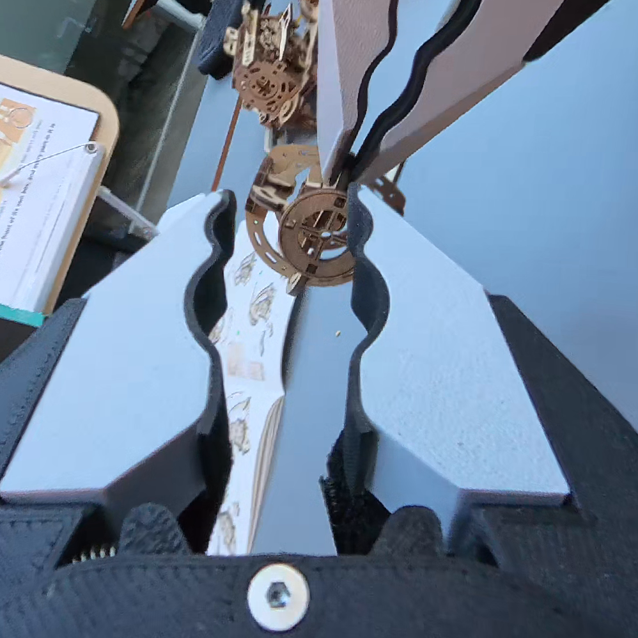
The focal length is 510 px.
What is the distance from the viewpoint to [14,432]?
0.235 feet

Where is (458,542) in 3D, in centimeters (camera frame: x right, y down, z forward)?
(1.7, 2.7, 7.2)

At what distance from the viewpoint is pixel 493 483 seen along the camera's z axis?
0.069 m

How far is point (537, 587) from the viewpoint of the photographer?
6.1 cm

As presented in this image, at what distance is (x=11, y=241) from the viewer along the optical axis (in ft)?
1.541

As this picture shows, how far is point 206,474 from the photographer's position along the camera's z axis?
7.9 centimetres

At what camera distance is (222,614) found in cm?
5.4

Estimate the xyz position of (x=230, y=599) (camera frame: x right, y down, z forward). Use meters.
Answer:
(-0.009, 0.026, 0.055)

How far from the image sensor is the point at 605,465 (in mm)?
72

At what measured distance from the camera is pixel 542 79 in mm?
245

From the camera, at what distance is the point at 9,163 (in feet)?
1.559

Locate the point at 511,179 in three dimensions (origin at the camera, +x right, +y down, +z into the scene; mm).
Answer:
(92, -70, 245)
